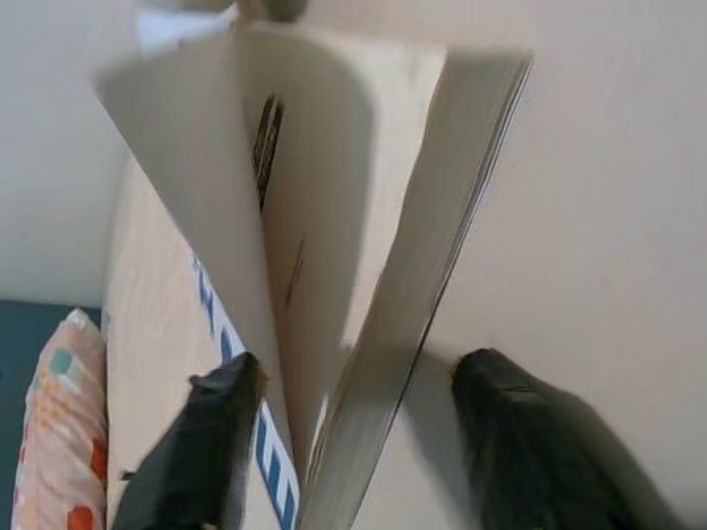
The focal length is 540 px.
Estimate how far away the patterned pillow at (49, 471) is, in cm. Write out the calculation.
Real size: about 13.9 cm
Endpoints: (17, 469), (106, 475)
Size in pixels = sqrt((106 - 17)^2 + (475 - 469)^2) = 89 px
Depth = focal length * real size / size in pixels = 540 * 13.9 / 89 = 84.3 cm
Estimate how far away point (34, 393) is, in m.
0.918
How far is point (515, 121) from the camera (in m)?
0.098
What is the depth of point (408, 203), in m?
0.100
